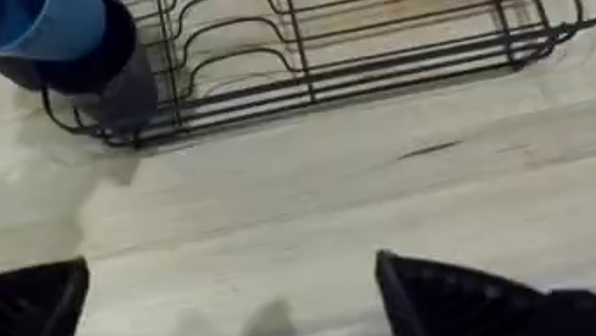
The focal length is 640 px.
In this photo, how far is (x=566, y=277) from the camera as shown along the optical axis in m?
0.50

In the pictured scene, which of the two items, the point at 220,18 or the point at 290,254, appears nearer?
the point at 290,254

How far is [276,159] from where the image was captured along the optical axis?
528 mm

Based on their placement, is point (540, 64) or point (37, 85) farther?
point (540, 64)

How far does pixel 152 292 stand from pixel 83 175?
11.7cm

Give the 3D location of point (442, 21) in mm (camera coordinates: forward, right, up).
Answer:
(557, 117, 120)

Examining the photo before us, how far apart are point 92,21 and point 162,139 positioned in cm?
16.1

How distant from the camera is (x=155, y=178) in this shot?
1.717ft

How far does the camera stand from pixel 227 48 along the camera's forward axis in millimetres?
554

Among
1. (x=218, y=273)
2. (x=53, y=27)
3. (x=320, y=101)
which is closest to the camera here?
(x=53, y=27)

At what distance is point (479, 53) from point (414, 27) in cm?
5.6

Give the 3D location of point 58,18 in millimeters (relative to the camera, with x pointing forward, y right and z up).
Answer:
(337, -128, 80)

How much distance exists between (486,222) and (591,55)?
16.3 centimetres

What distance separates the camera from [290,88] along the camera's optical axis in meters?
0.55

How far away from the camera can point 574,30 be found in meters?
0.46

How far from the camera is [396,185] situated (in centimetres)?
52.1

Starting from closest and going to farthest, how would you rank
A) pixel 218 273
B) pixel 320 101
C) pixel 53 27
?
pixel 53 27 → pixel 218 273 → pixel 320 101

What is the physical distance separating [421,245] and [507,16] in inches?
8.00

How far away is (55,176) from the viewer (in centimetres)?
52.4

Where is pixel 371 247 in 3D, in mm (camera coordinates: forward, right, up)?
(507, 56, -62)

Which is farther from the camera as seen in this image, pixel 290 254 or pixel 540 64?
pixel 540 64

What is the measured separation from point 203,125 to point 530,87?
0.865 feet

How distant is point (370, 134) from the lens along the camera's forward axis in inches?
20.99
